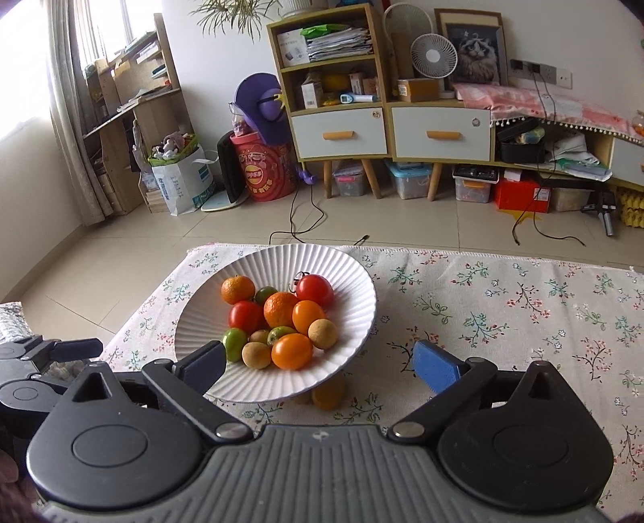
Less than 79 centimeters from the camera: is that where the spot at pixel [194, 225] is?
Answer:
No
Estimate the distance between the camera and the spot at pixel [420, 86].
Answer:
Approximately 84.8 centimeters
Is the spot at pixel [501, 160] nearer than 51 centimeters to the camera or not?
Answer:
No
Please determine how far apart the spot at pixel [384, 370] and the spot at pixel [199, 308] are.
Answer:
Approximately 20.9 centimeters
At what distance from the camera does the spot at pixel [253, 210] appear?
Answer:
Approximately 135.0 centimeters
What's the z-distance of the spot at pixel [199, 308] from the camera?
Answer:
Approximately 31.8 centimeters
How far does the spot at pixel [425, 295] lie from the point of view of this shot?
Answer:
Approximately 31.0 centimeters
